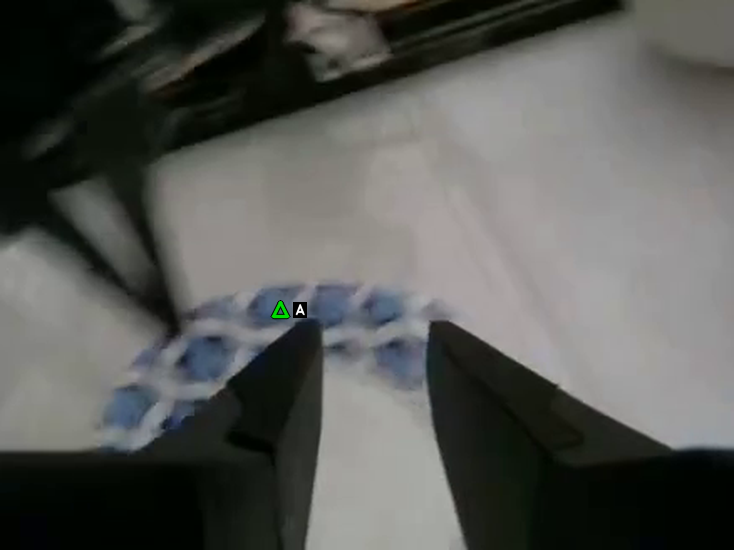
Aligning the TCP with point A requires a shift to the left.
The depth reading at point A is 25.8 centimetres.
